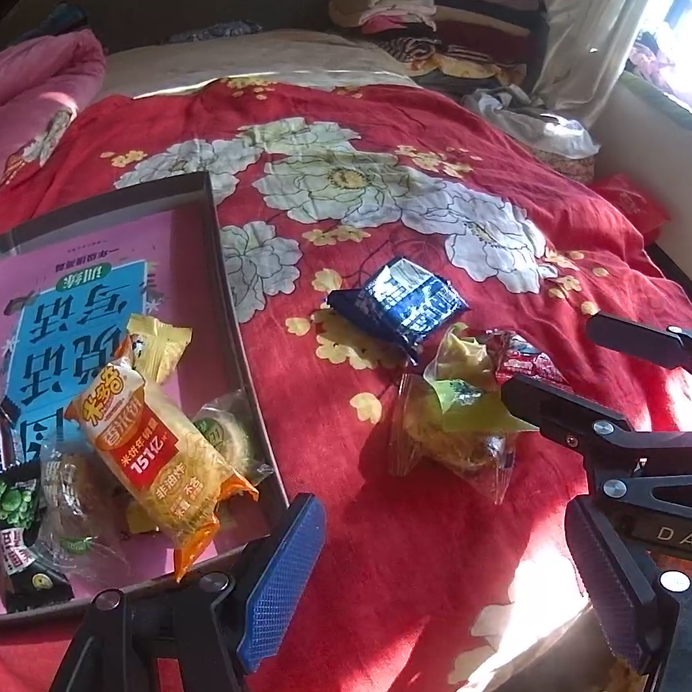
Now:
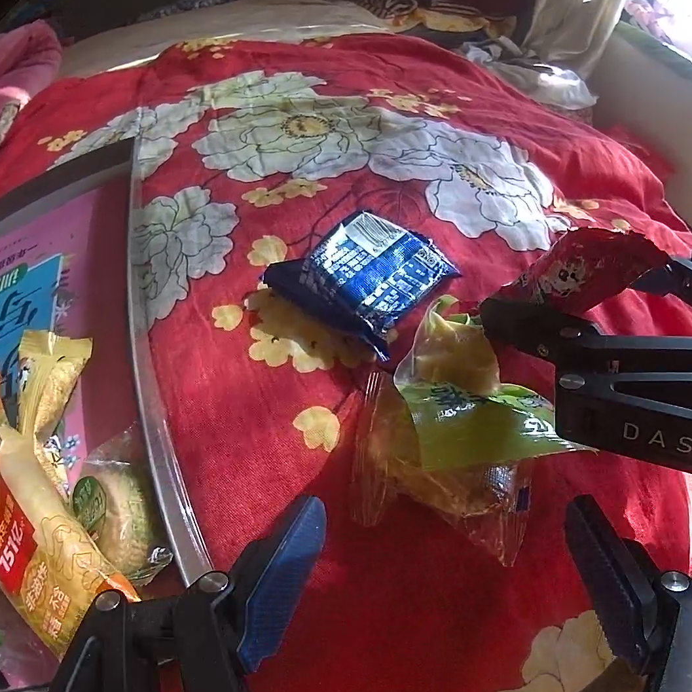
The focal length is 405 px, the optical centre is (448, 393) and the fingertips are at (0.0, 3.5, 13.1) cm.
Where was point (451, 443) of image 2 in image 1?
[461, 418]
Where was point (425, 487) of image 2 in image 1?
[442, 448]
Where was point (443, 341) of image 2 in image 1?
[457, 354]
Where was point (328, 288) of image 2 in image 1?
[377, 311]
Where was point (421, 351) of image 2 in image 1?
[442, 360]
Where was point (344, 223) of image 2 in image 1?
[388, 266]
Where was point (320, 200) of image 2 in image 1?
[365, 245]
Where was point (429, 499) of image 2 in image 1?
[445, 456]
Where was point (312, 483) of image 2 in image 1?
[362, 444]
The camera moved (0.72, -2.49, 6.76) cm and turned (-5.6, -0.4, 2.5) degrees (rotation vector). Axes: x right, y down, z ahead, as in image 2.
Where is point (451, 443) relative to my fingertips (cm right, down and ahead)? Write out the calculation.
In image 1: (461, 418)
Lens distortion: small
With the camera's turn undone = (461, 418) rotated by (5.6, 0.4, -2.5) degrees = (464, 378)
Disparity in y = 378 − 443 = -65 px
Pixels from centre = 378 − 393 = -15 px
Depth = (focal length × move down − pixels from centre × move ahead) ÷ disparity = (405 × (-2.49) − (-15) × 6.76) ÷ (-65) = (-1008.45 − (-101.4)) ÷ (-65) = -907.05 ÷ (-65) = 14.0 cm
Right of the camera = (x − centre x) × depth ÷ focal length = (451 − 448) × 14.0 ÷ 405 = 0.1 cm
Down from the camera = (y − centre y) × depth ÷ focal length = (443 − 393) × 14.0 ÷ 405 = 1.7 cm
Offset = (right, down, depth) − fingertips = (0.1, 1.7, 14.0) − (0.0, 3.5, 13.1) = (0.1, -1.8, 0.9) cm
If I closed now, would that point be between the fingertips? maybe
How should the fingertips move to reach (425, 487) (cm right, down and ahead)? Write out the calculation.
In image 1: (442, 448)
Lens distortion: small
With the camera's turn undone = (442, 448) rotated by (5.6, 0.4, -2.5) degrees = (446, 408)
Disparity in y = 408 − 487 = -79 px
Pixels from centre = 408 − 393 = 15 px
Depth = (focal length × move down − pixels from centre × move ahead) ÷ disparity = (405 × (-2.49) − 15 × 6.76) ÷ (-79) = (-1008.45 − 101.4) ÷ (-79) = -1109.85 ÷ (-79) = 14.0 cm
Right of the camera = (x − centre x) × depth ÷ focal length = (425 − 448) × 14.0 ÷ 405 = -0.8 cm
Down from the camera = (y − centre y) × depth ÷ focal length = (487 − 393) × 14.0 ÷ 405 = 3.2 cm
Offset = (right, down, depth) − fingertips = (-0.8, 3.2, 14.0) − (0.0, 3.5, 13.1) = (-0.8, -0.3, 0.9) cm
If I closed now, would that point be between the fingertips? maybe
